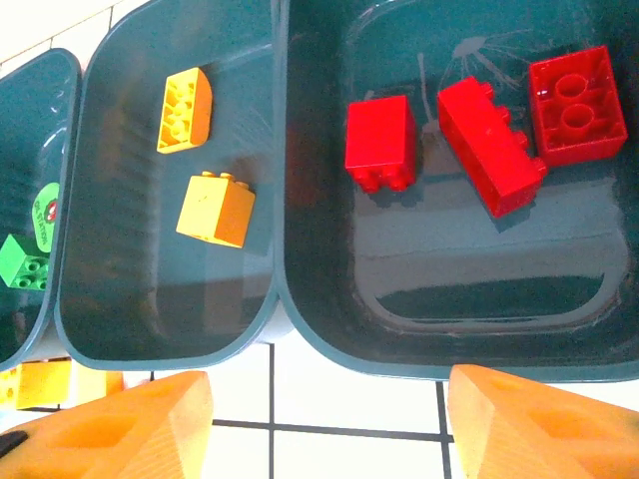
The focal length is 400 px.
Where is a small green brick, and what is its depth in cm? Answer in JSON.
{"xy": [23, 261], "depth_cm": 31.9}
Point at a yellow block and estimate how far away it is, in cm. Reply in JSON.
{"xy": [187, 105], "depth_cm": 29.4}
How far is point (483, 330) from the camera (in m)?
0.195
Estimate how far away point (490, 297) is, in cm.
19.7
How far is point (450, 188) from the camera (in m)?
0.217
